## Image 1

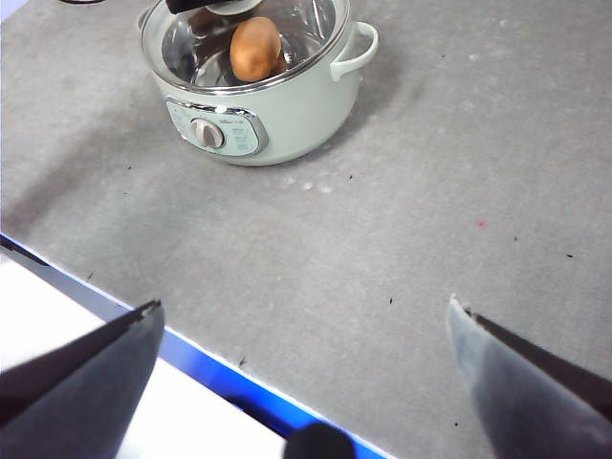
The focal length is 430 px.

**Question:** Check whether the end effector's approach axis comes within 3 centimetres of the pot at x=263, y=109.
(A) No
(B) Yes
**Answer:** A

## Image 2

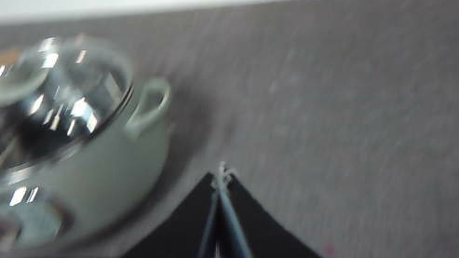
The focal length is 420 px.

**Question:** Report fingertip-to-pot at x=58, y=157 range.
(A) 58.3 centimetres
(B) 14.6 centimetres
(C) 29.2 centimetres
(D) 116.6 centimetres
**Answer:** C

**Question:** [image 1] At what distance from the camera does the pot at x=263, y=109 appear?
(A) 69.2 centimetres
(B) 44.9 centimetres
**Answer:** B

